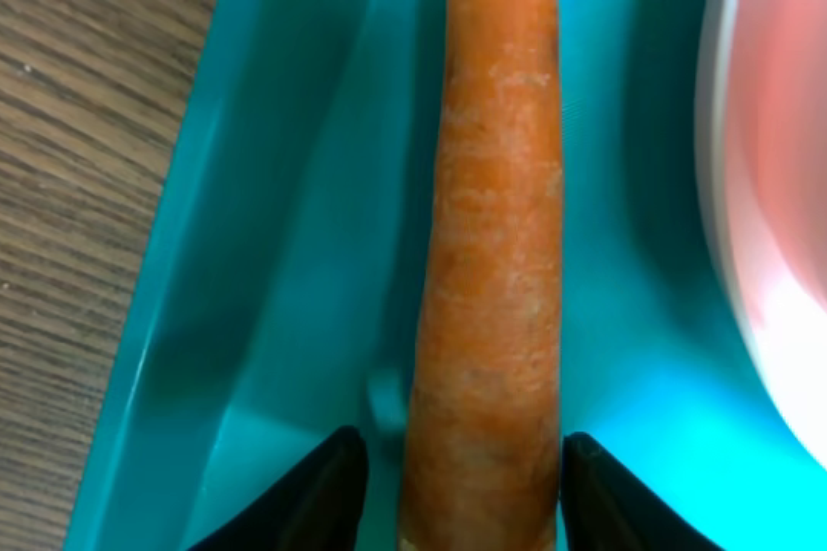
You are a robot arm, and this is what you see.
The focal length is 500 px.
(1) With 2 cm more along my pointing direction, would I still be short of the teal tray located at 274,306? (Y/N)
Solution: N
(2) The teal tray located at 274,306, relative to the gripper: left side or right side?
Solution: left
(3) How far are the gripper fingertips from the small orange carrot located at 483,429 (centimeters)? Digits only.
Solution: 2.1
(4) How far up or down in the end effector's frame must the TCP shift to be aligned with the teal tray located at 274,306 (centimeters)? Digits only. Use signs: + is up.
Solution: 2.7
